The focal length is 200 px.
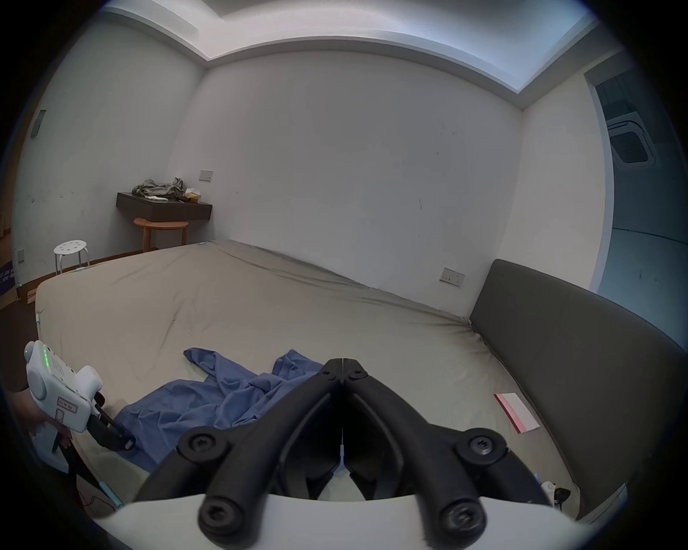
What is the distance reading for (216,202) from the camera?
1.466m

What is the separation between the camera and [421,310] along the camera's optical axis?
1244mm

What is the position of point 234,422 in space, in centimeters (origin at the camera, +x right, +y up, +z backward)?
(-20.5, -27.6, -28.0)

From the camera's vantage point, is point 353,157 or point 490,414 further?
point 353,157

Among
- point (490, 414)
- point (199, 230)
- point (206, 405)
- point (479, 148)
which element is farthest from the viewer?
point (199, 230)

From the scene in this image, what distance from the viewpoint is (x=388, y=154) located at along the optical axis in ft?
3.901

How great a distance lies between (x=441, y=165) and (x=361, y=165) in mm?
552

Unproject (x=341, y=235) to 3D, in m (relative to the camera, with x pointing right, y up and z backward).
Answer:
(-0.020, 0.273, -1.367)

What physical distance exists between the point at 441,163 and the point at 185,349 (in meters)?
1.618

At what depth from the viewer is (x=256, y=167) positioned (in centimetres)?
134.7

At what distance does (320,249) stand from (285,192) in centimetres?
49.8

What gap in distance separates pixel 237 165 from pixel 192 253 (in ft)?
2.827

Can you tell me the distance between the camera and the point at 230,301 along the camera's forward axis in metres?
0.700

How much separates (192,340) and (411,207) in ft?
4.398

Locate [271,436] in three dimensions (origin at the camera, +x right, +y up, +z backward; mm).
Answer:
(-23, -52, -49)

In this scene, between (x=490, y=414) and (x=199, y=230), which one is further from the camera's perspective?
(x=199, y=230)

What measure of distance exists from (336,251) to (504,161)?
146.2 cm

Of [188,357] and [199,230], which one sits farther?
[199,230]

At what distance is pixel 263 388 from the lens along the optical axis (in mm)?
372

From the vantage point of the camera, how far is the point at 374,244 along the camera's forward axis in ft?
4.411

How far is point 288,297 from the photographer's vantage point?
2.950 feet

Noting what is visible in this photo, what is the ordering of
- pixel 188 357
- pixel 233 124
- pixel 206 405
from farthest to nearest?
pixel 233 124, pixel 188 357, pixel 206 405

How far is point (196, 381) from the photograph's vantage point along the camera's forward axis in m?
0.329
